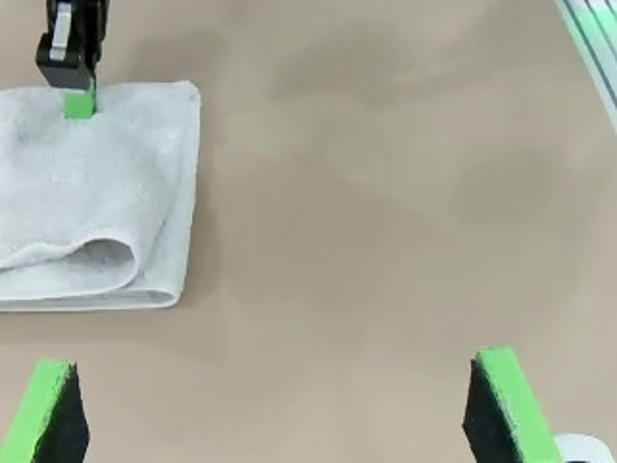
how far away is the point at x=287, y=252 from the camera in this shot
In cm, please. about 44.3 centimeters
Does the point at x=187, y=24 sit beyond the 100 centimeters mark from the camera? nope
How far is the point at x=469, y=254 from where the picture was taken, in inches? about 17.4 inches
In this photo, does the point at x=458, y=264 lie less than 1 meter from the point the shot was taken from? yep
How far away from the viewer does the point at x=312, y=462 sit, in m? about 0.370 meters
